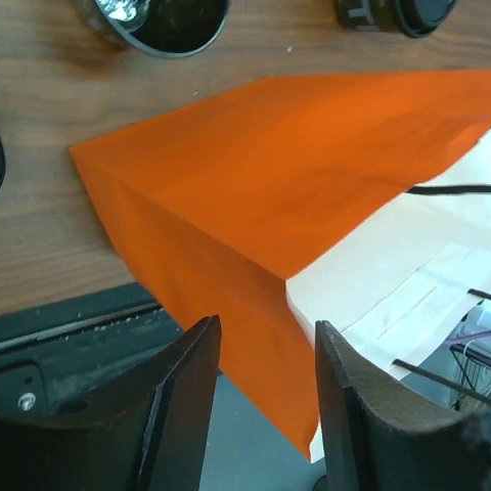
**Question:** For alignment with the lidless black cup at column 164, row 28, would you move the gripper left or right? Tell me briefly.
**Answer:** Left, no doubt.

**Question:** How much reach is still needed along the approach axis to get level with the orange paper at column 221, row 194? Tell me briefly.
**Answer:** 6 cm.

**Question:** Check whether the orange paper at column 221, row 194 lies right of the TCP. Write 1 for yes and 0 for no.
**Answer:** 0

**Question:** how far do the fingers have to go forward to get to the lidless black cup at column 164, row 28
Tell me briefly.
**Answer:** Still 25 cm.

